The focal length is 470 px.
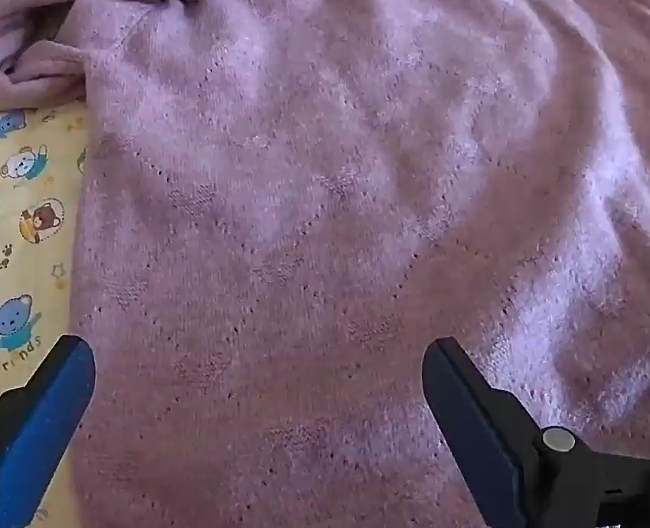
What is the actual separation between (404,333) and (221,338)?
0.070 meters

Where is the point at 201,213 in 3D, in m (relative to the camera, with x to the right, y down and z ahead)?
(-0.054, -0.022, 0.201)

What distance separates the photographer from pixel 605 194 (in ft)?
0.621

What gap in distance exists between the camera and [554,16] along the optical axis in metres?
0.242

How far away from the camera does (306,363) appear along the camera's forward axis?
0.570 feet

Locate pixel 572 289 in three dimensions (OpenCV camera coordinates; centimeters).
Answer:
(9.9, 1.2, 17.1)

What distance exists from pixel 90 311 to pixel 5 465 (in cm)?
13.3

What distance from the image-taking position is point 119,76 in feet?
0.748

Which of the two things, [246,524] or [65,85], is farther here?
[65,85]

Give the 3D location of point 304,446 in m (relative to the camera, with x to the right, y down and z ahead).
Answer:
(-0.006, 0.064, 0.156)

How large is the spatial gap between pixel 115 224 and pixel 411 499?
168 mm

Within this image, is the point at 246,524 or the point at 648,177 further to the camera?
the point at 648,177

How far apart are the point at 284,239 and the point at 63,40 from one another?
19.7 cm

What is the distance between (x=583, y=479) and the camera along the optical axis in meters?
0.065

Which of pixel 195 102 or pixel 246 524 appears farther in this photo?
pixel 195 102

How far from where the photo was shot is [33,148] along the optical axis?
0.252 meters

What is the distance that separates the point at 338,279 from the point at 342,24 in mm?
152

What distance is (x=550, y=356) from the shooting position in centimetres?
16.7

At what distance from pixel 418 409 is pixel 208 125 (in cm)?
16.3

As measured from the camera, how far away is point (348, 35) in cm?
24.1

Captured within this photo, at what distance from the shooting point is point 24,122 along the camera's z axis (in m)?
0.261
